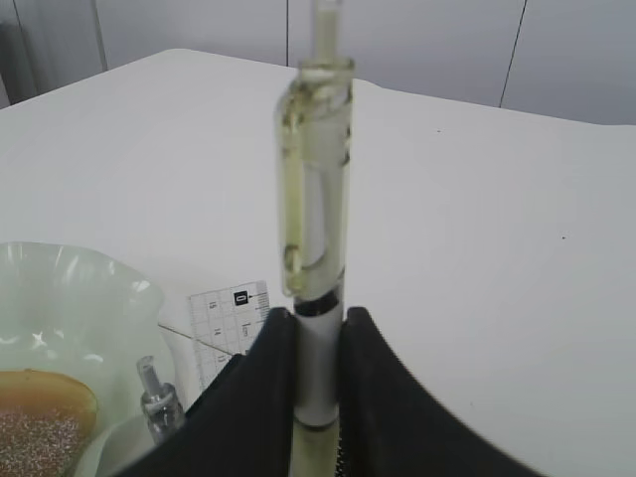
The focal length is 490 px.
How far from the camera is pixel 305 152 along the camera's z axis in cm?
9.2

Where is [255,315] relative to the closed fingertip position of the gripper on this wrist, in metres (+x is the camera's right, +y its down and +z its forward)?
(-0.024, 0.012, 0.070)

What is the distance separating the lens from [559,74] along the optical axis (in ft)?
2.458

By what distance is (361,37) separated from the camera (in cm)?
85.3

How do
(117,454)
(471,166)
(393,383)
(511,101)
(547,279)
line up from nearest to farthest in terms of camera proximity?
(393,383), (117,454), (547,279), (471,166), (511,101)

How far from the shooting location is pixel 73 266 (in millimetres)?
342

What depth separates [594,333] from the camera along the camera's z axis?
0.357m

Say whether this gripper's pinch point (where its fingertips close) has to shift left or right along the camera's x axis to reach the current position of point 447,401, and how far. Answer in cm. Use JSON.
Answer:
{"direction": "right", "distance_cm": 8.1}

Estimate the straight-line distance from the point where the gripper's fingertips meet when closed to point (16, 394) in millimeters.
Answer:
196

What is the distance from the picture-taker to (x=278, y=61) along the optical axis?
3.084 ft

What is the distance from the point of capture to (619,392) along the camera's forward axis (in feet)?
1.031

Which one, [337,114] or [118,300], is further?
[118,300]

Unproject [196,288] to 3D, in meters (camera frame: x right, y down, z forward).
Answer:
(-0.099, 0.055, 0.391)

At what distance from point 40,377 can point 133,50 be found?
1.023m

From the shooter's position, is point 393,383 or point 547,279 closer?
point 393,383

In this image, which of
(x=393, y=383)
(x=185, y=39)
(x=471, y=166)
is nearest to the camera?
(x=393, y=383)

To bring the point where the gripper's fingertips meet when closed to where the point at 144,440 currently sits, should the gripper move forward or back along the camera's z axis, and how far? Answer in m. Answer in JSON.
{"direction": "forward", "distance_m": 0.156}

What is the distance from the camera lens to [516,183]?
0.543m

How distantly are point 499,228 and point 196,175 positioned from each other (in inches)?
12.81

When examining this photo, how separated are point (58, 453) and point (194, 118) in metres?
0.518

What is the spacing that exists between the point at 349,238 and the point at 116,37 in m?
0.941

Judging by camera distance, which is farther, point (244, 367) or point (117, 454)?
point (117, 454)

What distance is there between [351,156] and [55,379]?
16.34 inches

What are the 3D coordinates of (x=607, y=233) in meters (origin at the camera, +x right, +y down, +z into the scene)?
(0.271, 0.012, 0.463)

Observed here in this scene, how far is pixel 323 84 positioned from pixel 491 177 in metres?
0.505

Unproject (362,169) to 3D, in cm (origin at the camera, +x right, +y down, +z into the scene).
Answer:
(4.9, -5.9, 56.6)

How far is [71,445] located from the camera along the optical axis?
0.242 metres
